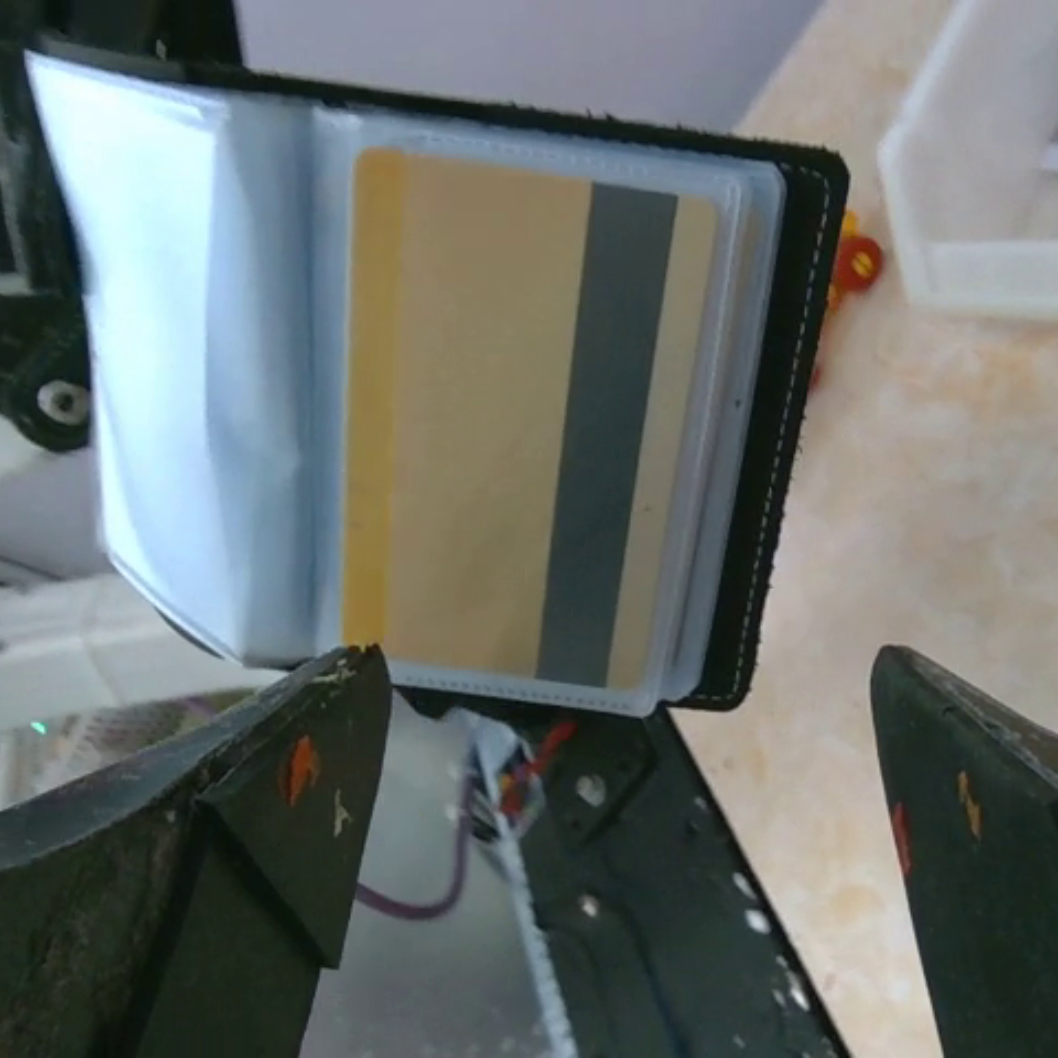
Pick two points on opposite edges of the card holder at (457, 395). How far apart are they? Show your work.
Physical size ≈ 12.4 cm
Opposite edges: (94, 347), (795, 444)
Size in pixels = √((795 - 94)² + (444 - 347)²) = 708 px
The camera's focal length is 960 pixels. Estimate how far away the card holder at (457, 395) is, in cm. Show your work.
Depth = focal length × physical size / size in pixels = 960 × 12.4 / 708 = 16.8 cm
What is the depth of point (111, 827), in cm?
7.7
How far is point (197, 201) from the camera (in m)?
0.139
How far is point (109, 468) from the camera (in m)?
0.184
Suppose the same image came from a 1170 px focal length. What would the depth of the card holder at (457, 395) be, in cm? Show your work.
Depth = focal length × physical size / size in pixels = 1170 × 12.4 / 708 = 20.5 cm
